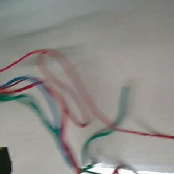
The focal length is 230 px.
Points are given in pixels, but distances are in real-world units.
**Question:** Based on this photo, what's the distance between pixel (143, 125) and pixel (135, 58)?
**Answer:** approximately 60 mm

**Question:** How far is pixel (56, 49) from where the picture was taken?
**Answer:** approximately 241 mm

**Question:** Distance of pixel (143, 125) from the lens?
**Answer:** approximately 199 mm

